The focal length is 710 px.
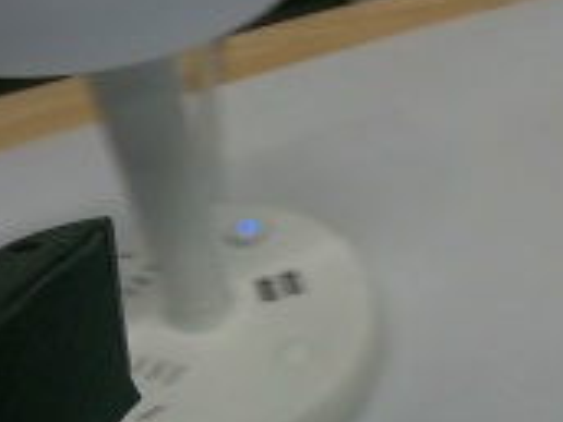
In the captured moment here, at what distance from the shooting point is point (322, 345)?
230mm

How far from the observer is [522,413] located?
231mm

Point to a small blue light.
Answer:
(250, 227)

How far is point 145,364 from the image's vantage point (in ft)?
0.764

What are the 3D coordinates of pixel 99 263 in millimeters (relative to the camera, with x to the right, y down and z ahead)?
(-21, 6, 88)

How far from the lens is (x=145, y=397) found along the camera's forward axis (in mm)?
224

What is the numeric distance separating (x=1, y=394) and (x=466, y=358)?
20.6 centimetres

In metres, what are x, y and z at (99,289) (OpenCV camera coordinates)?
(-0.021, 0.009, 0.088)

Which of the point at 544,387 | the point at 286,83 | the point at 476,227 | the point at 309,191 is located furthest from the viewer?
the point at 286,83

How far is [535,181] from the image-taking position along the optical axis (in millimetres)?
325

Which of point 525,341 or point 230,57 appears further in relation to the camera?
point 230,57

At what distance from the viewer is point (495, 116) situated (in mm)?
371

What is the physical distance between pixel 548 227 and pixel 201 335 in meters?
0.159

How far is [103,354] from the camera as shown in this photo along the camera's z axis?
8.8cm

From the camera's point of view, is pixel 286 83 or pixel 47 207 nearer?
pixel 47 207

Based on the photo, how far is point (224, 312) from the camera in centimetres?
24.0

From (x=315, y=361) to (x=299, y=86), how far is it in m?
0.224

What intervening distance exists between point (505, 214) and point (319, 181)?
0.090 metres
